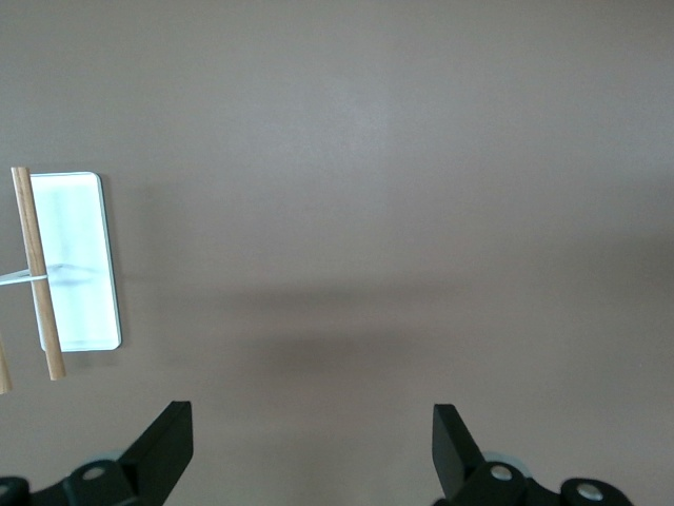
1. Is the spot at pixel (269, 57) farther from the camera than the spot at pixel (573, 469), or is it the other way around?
The spot at pixel (573, 469)
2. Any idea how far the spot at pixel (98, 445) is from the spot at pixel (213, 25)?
Roughly 60.4 centimetres
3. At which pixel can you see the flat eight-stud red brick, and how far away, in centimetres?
Not visible
